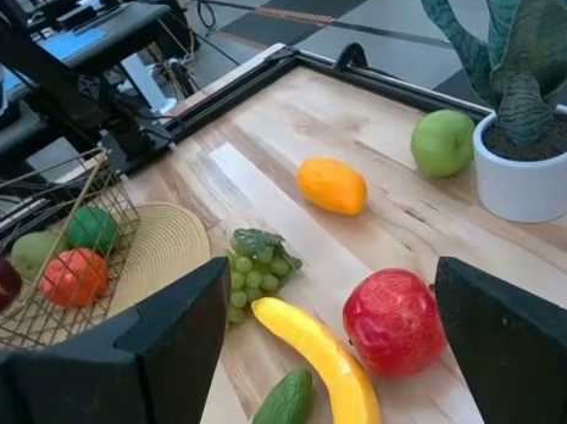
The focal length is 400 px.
Panning which way, left or right, would carry the green apple @ (x=442, y=141) out of view before it ever reaches the centre? Format: JSON
Answer: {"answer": "left"}
If someone wants the gripper to back off from the red apple @ (x=393, y=325), which way, right or left, should they move it in the camera's view? Format: JSON
Answer: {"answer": "left"}
From the camera's view, can you rule out the green apple @ (x=442, y=141) being to the right of the green cucumber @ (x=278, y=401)? Format: JSON
Answer: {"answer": "no"}
Numbering them 1 and 2 from the left in this photo, which gets number 1, the yellow banana or the red apple @ (x=393, y=325)? Format: JSON
Answer: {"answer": "the yellow banana"}
